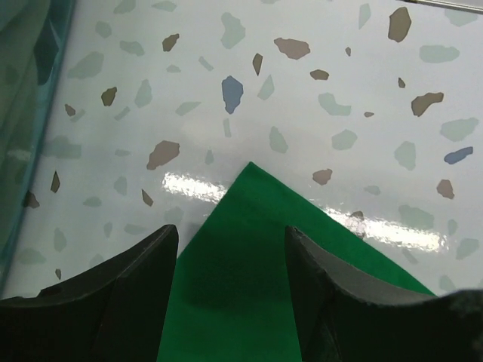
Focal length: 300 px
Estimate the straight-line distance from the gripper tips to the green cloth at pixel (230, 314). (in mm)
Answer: 49 mm
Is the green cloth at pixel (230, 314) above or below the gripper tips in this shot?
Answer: below
